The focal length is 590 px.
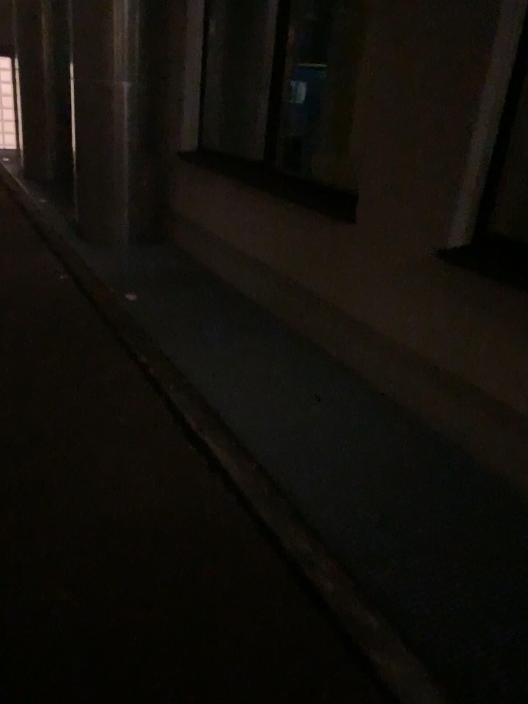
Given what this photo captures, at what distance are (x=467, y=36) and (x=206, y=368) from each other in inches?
76.9

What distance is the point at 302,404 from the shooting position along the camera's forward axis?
9.53 feet

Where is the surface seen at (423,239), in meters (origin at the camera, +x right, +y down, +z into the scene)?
(0.76, -0.50, 2.78)

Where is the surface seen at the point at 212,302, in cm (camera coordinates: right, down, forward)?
(-36, -29, 413)

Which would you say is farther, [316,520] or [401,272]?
[401,272]

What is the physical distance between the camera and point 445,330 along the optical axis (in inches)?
106

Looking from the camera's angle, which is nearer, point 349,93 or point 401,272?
point 401,272

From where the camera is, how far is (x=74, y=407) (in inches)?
108

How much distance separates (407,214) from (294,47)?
186 cm

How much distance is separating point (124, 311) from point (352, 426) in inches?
70.9

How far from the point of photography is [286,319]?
3.93 m

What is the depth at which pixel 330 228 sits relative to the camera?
3420mm

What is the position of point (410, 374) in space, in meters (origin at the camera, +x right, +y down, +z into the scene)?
(0.74, 0.15, 2.95)

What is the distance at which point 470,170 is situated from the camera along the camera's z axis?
2.49 meters

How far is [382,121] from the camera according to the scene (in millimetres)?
2943

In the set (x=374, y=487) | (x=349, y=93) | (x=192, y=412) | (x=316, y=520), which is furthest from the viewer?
(x=349, y=93)

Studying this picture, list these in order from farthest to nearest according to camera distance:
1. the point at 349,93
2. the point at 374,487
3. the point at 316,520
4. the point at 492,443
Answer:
1. the point at 349,93
2. the point at 492,443
3. the point at 374,487
4. the point at 316,520

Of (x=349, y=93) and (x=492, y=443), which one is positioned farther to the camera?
(x=349, y=93)

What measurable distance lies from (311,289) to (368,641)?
230 cm

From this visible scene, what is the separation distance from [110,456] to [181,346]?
3.61ft

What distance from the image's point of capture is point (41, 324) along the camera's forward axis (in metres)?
3.59

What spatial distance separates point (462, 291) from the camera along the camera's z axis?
260cm

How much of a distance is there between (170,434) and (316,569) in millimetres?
952
